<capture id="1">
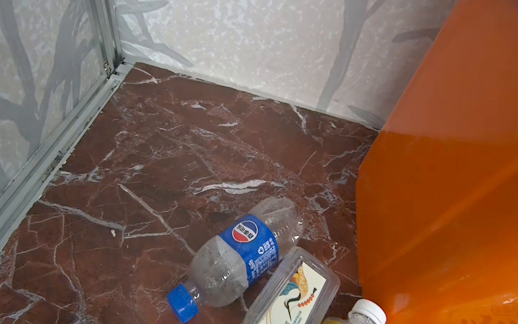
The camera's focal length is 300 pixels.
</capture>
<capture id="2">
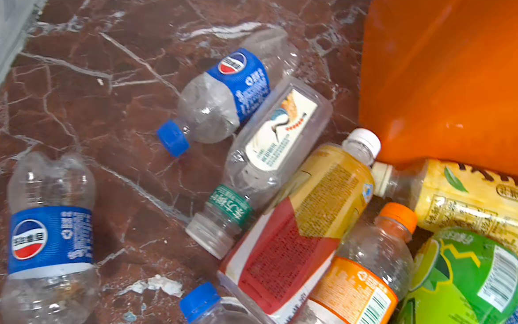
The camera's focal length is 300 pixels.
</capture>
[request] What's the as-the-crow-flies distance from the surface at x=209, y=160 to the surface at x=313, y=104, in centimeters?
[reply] around 11.5 cm
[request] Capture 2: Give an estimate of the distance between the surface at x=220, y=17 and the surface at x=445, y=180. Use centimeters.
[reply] around 29.8 cm
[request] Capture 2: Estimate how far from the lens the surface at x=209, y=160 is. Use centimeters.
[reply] around 30.6 cm
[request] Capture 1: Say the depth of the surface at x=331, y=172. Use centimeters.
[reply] around 44.6 cm
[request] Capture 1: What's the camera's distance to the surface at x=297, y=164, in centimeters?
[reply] around 44.4 cm
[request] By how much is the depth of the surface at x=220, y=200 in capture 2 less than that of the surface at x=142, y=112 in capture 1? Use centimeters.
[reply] 20.0 cm
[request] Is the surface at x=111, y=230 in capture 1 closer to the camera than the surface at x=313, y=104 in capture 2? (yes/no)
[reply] no
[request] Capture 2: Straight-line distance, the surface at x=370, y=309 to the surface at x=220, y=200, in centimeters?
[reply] around 13.6 cm
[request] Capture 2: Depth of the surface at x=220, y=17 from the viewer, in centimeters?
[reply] around 37.7 cm
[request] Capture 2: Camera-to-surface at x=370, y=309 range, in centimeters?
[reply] around 21.6 cm
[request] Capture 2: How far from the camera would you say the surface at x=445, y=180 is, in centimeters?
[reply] around 26.1 cm
